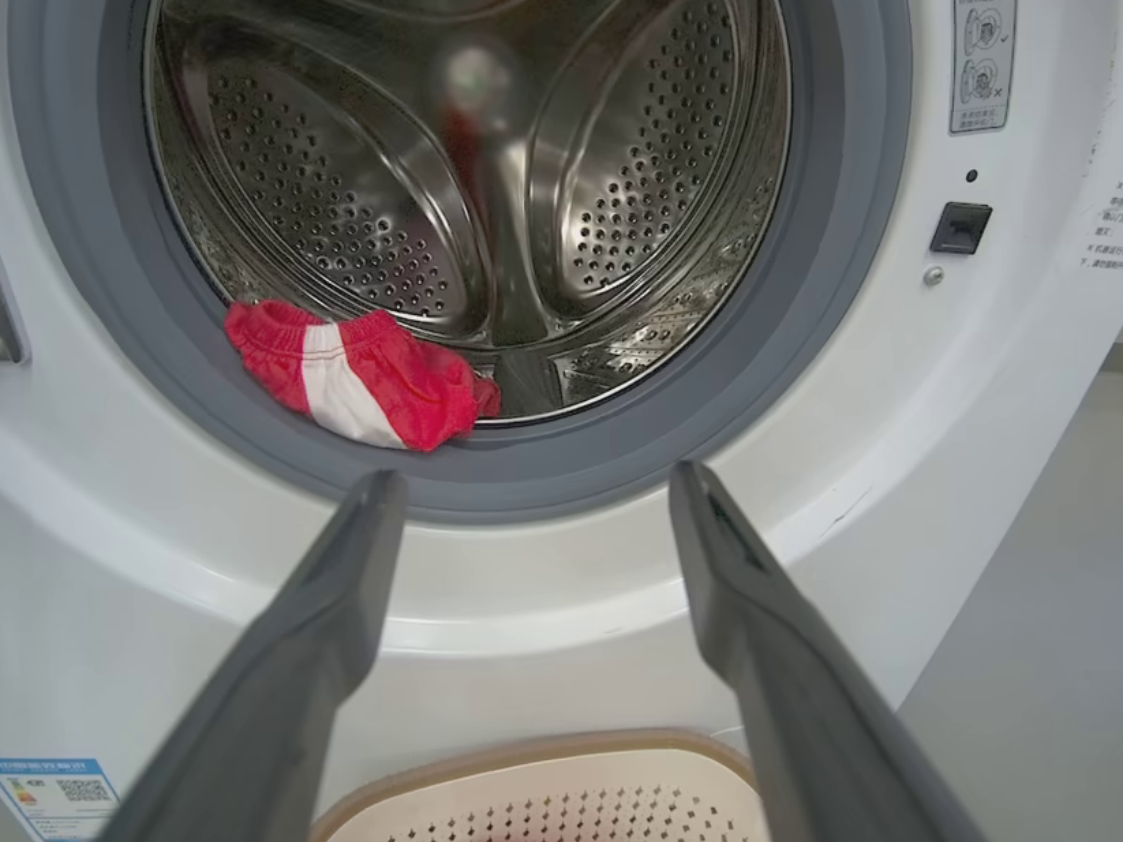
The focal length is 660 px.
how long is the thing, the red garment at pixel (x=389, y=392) 5.1 in.
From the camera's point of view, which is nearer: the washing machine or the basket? The washing machine.
